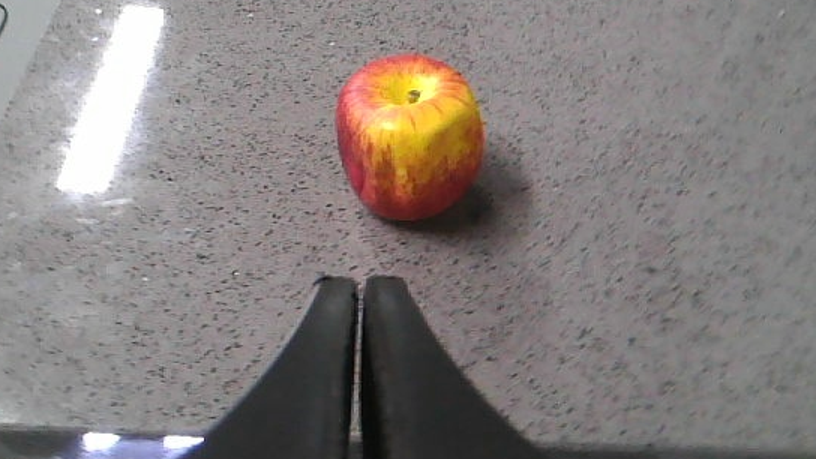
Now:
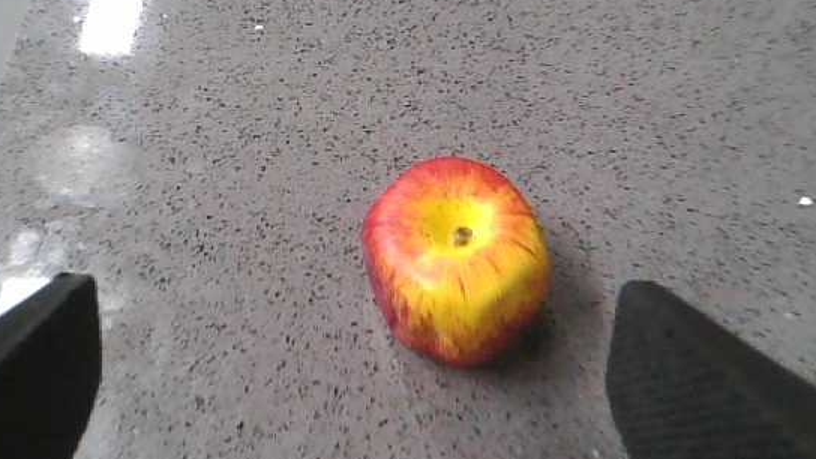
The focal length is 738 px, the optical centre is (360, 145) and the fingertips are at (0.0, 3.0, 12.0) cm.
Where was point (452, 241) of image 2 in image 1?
[405, 99]
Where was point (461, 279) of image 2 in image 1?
[412, 117]
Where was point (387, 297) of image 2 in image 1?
[355, 146]
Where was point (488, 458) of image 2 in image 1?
[439, 289]
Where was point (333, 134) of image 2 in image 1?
[311, 83]
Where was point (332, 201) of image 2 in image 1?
[311, 126]
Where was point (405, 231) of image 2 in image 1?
[369, 94]
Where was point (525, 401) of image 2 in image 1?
[469, 251]
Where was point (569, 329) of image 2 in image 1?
[504, 205]
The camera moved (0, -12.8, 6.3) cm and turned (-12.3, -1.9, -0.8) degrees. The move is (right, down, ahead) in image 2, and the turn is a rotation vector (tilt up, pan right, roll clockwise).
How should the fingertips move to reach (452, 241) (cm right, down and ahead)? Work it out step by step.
Match in image 1: (405, 99)
Lens distortion: small
Corrected for the turn = (405, 99) rotated by (12.3, 1.9, 0.8) degrees = (434, -64)
Shift in y = -64 - 241 = -305 px
Pixels from centre = -64 - 145 = -209 px
Depth = (focal length * move down - pixels from centre * move ahead) / shift = (738 * (-12.8) - (-209) * 6.3) / (-305) = (-9446.4 - (-1316.7)) / (-305) = -8129.7 / (-305) = 26.7 cm
Right of the camera = (x - centre x) * depth / focal length = (452 - 360) * 26.7 / 738 = 3.3 cm
Down from the camera = (y - centre y) * depth / focal length = (241 - 145) * 26.7 / 738 = 3.5 cm
From the fingertips = (right, down, depth) - fingertips = (3.3, 3.5, 26.7) - (0.0, 3.0, 12.0) = (3.3, 0.5, 14.7) cm
If I closed now, would that point be between the fingertips? no
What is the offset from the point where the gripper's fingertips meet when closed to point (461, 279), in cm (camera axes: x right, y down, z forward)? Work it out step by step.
Match in image 1: (412, 117)
Lens distortion: small
Corrected for the turn = (412, 117) rotated by (12.3, 1.9, 0.8) degrees = (440, -45)
Shift in y = -45 - 279 = -324 px
Pixels from centre = -45 - 145 = -190 px
Depth = (focal length * move down - pixels from centre * move ahead) / shift = (738 * (-12.8) - (-190) * 6.3) / (-324) = (-9446.4 - (-1197)) / (-324) = -8249.4 / (-324) = 25.5 cm
Right of the camera = (x - centre x) * depth / focal length = (461 - 360) * 25.5 / 738 = 3.5 cm
Down from the camera = (y - centre y) * depth / focal length = (279 - 145) * 25.5 / 738 = 4.6 cm
From the fingertips = (right, down, depth) - fingertips = (3.5, 4.6, 25.5) - (0.0, 3.0, 12.0) = (3.5, 1.6, 13.5) cm
If I closed now, would that point be between the fingertips? no
